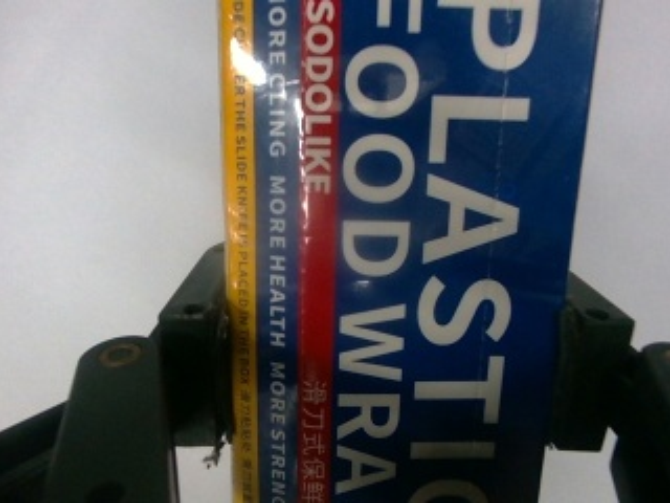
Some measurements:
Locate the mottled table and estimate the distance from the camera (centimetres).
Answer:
no mottled table visible
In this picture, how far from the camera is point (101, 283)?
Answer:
20.8 centimeters
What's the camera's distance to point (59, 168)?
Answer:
20.9 centimeters
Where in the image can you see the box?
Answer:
(407, 252)
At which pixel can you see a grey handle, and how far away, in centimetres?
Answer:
not in this picture
